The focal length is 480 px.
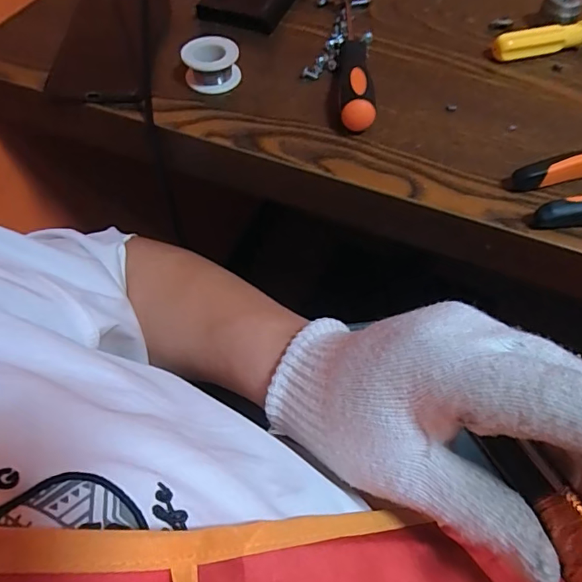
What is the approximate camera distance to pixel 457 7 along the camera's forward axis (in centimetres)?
44.6

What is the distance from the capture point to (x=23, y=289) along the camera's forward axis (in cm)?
23.6

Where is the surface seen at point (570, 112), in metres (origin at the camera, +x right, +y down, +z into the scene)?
(0.211, -0.135, 0.360)

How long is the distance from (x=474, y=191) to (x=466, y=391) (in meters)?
0.198

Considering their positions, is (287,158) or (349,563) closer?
(349,563)

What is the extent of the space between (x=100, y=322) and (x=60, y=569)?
6.08 inches

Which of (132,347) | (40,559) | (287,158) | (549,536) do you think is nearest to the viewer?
(40,559)

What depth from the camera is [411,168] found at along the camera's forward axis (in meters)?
0.329

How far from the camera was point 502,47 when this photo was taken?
15.16 inches

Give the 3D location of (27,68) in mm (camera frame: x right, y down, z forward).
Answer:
(-216, -181, 403)

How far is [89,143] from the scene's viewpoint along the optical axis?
41.5cm

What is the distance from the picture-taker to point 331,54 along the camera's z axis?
0.401 meters

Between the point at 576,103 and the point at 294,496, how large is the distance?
361 mm

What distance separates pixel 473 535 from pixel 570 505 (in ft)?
0.117

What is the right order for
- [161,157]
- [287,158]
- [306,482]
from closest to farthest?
[306,482]
[287,158]
[161,157]

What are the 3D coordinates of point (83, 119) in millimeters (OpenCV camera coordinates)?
(-166, -137, 392)

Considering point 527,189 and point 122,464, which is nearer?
point 122,464

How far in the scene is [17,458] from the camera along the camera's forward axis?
153mm

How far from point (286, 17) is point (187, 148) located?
17.2 centimetres

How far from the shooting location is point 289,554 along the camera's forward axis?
0.550 feet

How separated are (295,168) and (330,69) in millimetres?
114

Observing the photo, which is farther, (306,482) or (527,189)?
(527,189)

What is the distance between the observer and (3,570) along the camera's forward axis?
120 mm
